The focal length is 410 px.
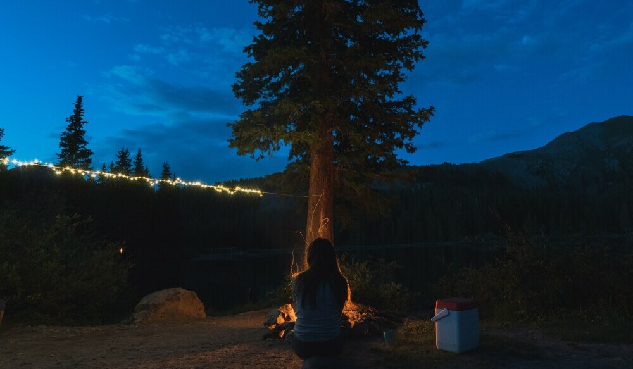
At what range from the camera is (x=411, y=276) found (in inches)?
1196

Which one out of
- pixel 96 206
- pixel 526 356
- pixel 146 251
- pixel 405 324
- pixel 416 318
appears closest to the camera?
pixel 526 356

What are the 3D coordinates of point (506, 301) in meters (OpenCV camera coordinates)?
(4.43, 2.73, 9.45)

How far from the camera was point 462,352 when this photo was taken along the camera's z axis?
5.76 m

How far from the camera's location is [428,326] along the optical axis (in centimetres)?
744

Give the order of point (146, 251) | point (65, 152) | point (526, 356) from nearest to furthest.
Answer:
point (526, 356)
point (65, 152)
point (146, 251)

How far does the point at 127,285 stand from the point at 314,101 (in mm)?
13270

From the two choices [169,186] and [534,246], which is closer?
[534,246]

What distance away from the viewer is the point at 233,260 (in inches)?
2756

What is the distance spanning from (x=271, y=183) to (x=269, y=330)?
445cm

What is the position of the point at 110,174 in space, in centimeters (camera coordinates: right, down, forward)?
(-534, -26, 1053)

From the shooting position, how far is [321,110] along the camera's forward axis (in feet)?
29.6

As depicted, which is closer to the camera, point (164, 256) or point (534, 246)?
point (534, 246)

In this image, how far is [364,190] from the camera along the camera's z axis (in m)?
10.7

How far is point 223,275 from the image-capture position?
4425cm

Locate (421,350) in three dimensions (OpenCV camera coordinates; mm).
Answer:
(1570, 2470, 6047)

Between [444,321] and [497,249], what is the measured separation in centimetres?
619

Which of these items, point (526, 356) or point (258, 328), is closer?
point (526, 356)

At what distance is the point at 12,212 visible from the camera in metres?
10.9

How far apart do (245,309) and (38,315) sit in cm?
629

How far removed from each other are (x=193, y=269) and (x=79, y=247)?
39309 mm

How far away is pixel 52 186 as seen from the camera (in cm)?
3925

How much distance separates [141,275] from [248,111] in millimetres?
37263
